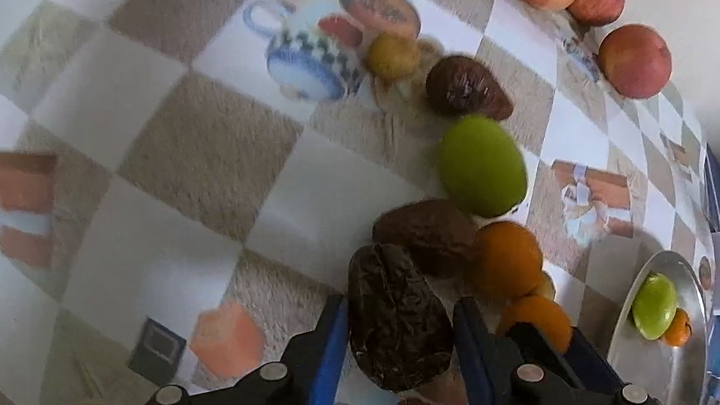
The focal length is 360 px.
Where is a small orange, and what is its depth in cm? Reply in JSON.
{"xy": [534, 308], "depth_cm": 14.7}
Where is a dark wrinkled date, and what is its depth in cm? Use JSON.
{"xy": [398, 324], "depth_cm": 11.3}
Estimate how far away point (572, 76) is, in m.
0.250
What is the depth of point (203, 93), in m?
0.138
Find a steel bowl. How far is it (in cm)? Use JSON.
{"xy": [673, 374], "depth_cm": 25.1}
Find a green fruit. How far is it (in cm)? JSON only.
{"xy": [482, 170], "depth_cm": 15.6}
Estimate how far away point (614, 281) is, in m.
0.226
